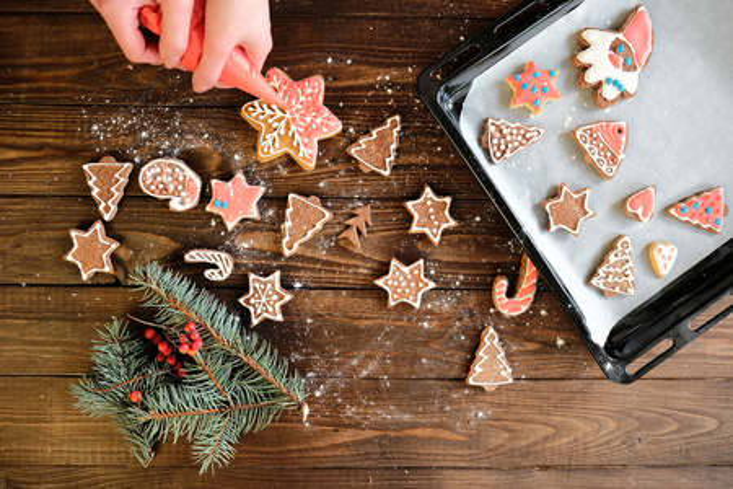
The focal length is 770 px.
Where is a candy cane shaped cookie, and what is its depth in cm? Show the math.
Location: (522, 290)
Endpoints: (502, 313), (533, 264)
Span in pixels = sqrt((533 - 502)^2 + (313 - 264)^2) = 58 px
Physical span: about 6.3 cm
Depth = focal length * physical span / span in pixels = 770 * 6.3 / 58 = 83.6 cm
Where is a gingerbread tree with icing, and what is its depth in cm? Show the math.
Location: (489, 362)
Endpoints: (489, 390), (491, 328)
Span in pixels = sqrt((491 - 489)^2 + (390 - 328)^2) = 62 px
Physical span: about 6.8 cm
Depth = focal length * physical span / span in pixels = 770 * 6.8 / 62 = 84.5 cm
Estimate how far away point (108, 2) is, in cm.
64.3
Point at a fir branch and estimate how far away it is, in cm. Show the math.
Location: (217, 326)
Endpoints: (137, 268), (307, 405)
Span in pixels = sqrt((307 - 137)^2 + (405 - 268)^2) = 218 px
Physical span: about 22.7 cm
Depth = focal length * physical span / span in pixels = 770 * 22.7 / 218 = 80.2 cm
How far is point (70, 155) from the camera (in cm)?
83.9
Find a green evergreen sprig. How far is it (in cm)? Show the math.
Location: (207, 385)
Endpoints: (93, 354), (307, 405)
Span in pixels = sqrt((307 - 93)^2 + (405 - 354)^2) = 220 px
Physical span: about 23.0 cm
Depth = focal length * physical span / span in pixels = 770 * 23.0 / 220 = 80.5 cm
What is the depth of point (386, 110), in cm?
84.3
